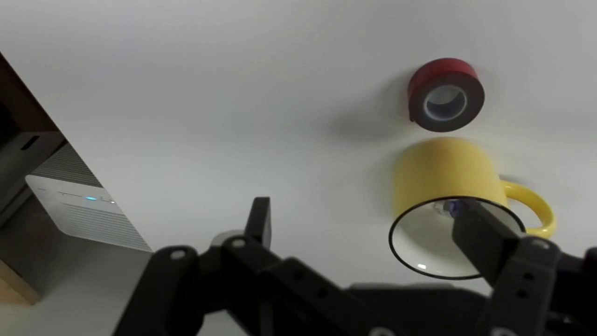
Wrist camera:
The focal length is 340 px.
What's the distance between the point at <412, 50> and the red tape roll at <442, 70>?
a) 0.7 cm
b) 3.0 cm
c) 6.1 cm
d) 1.5 cm
=> b
Can you tell how far the red tape roll at <442, 70> is from the camera?
a) 3.6 cm
b) 13.0 cm
c) 6.8 cm
d) 24.7 cm
=> d
Figure out whether the point at <12, 183> or the point at <245, 259> is nearer the camera.
a) the point at <245, 259>
b) the point at <12, 183>
=> a
